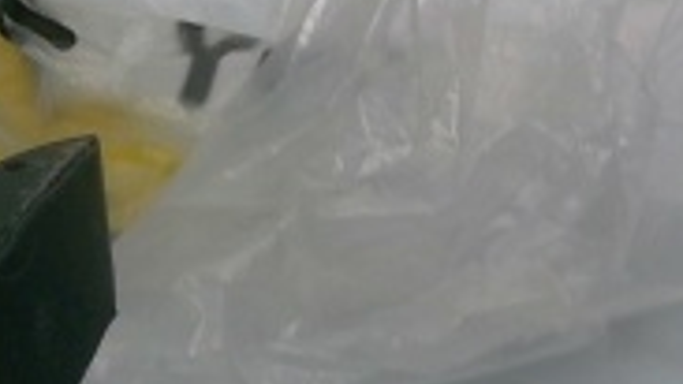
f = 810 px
**Question:** What's the z-distance of point x=5, y=169 from the camera? Use a full sentence.
**Answer:** In camera coordinates, point x=5, y=169 has a depth of 9.0 centimetres.

**Question:** From the viewpoint of this shot, is point x=233, y=363 under 10 centimetres away?
**Answer:** Nope.

**Question:** So how far is point x=5, y=169 from point x=83, y=277? Use a full sentence.
**Answer:** Going straight from point x=5, y=169 to point x=83, y=277 covers 1.5 centimetres.

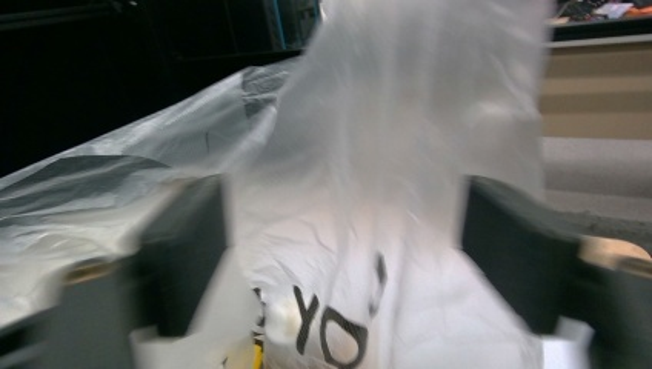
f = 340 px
**Question:** What's the z-distance of point x=583, y=160 from the camera? Use a full sentence.
**Answer:** In camera coordinates, point x=583, y=160 has a depth of 173.6 centimetres.

**Question:** From the viewpoint of this shot, is point x=608, y=69 under 60 centimetres away?
**Answer:** Nope.

**Question:** So how far is point x=608, y=69 from point x=586, y=160? Use a full sentence.
**Answer:** Going straight from point x=608, y=69 to point x=586, y=160 covers 75.0 centimetres.

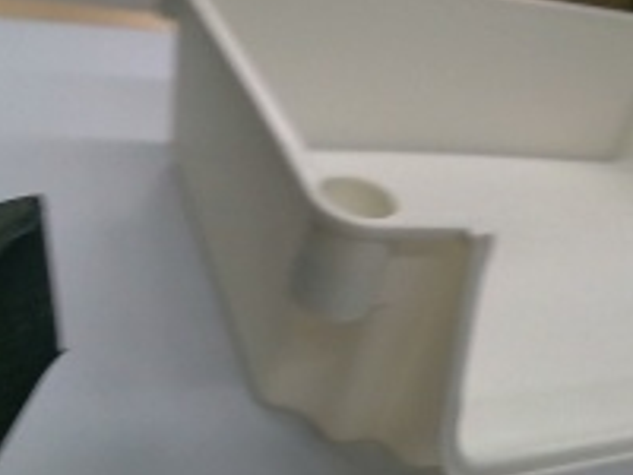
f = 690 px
**Question:** What's the z-distance of point x=115, y=296 from the camera? Use a full sentence.
**Answer:** In camera coordinates, point x=115, y=296 has a depth of 22.5 centimetres.

**Question:** From the viewpoint of this shot, is point x=482, y=463 under 7.5 centimetres away?
**Answer:** Nope.

**Question:** So how far is point x=131, y=299 from point x=159, y=188? Use a full sentence.
**Answer:** Going straight from point x=131, y=299 to point x=159, y=188 covers 6.8 centimetres.

